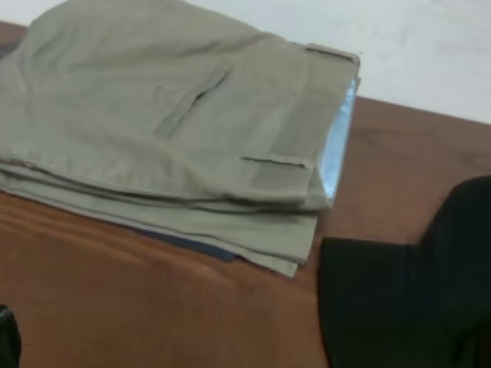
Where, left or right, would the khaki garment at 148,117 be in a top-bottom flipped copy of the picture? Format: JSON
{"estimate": "left"}
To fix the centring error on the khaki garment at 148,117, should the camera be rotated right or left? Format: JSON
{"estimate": "left"}
